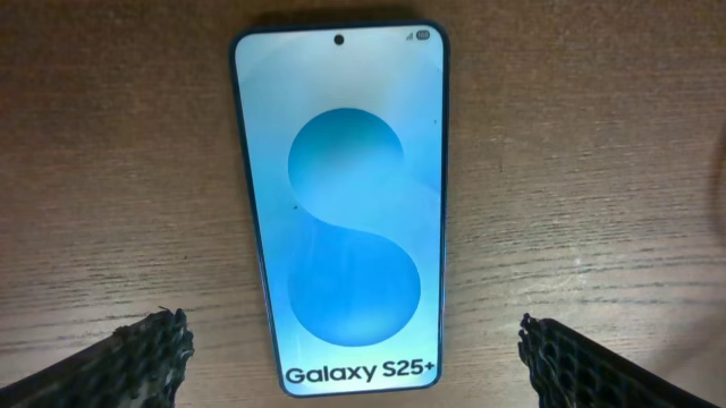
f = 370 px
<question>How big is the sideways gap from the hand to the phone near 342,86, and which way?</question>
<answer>0.7 cm left</answer>
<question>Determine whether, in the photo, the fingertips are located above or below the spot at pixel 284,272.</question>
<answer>below</answer>
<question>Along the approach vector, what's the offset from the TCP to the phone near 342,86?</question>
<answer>6.3 cm</answer>
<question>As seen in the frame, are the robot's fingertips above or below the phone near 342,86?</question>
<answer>below</answer>
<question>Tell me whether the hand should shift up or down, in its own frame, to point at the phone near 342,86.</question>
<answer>up</answer>
